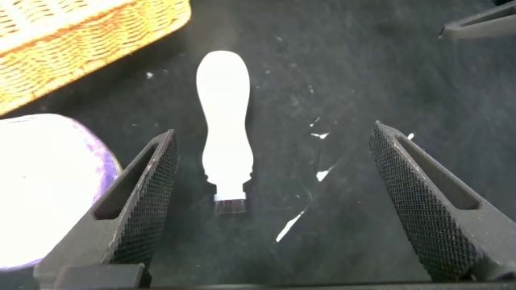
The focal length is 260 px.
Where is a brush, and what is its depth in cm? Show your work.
Position in the image: (224, 121)
Edge pixels: (220, 50), (232, 213)
Span in pixels = √((232 − 220)² + (213 − 50)²) = 163 px
Real span ≈ 14.9 cm
Distance from the camera = focal length × real span / span in pixels = 260 × 14.9 / 163 = 23.8 cm
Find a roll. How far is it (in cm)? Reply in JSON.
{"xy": [48, 185], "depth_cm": 10.6}
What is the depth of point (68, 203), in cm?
10.6
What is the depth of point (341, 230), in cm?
25.5
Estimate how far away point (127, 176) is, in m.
0.089
